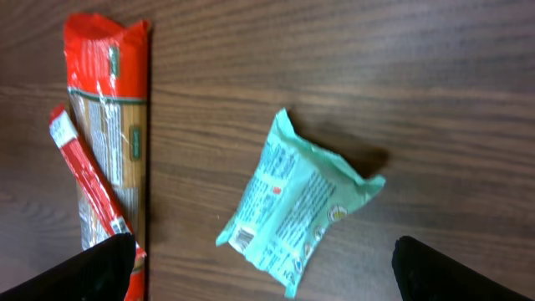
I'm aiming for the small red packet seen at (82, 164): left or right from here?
Left for the small red packet seen at (82, 164).

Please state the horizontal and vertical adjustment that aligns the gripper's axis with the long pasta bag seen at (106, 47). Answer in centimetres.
To line the gripper up with the long pasta bag seen at (106, 47) in its own frame, it should move 12.8 centimetres left and 5.6 centimetres up.

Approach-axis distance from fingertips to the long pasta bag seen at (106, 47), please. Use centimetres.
The long pasta bag seen at (106, 47) is 15.8 centimetres ahead.

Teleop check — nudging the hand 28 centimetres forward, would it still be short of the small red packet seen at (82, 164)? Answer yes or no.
No.

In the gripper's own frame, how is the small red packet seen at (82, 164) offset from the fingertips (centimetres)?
Measured from the fingertips in the end effector's frame, the small red packet seen at (82, 164) lies 16.8 centimetres left, 4.3 centimetres down and 14.5 centimetres forward.

